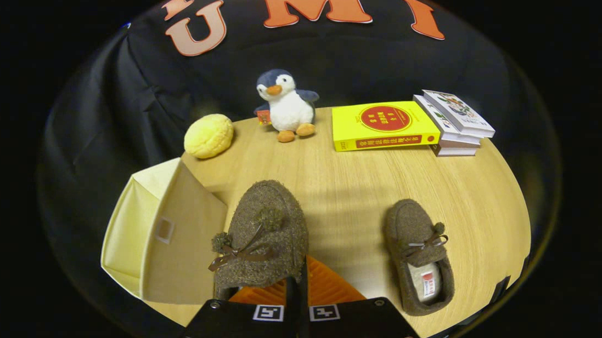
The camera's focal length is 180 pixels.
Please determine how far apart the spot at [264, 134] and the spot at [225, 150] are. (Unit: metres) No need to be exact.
About 0.14 m.
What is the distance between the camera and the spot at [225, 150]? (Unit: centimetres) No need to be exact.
About 54 cm.
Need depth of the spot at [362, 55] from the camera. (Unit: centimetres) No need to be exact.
About 48 cm.
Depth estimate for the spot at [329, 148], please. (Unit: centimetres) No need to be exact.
About 44 cm.
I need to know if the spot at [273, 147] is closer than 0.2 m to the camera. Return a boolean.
False
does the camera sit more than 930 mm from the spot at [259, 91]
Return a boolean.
False
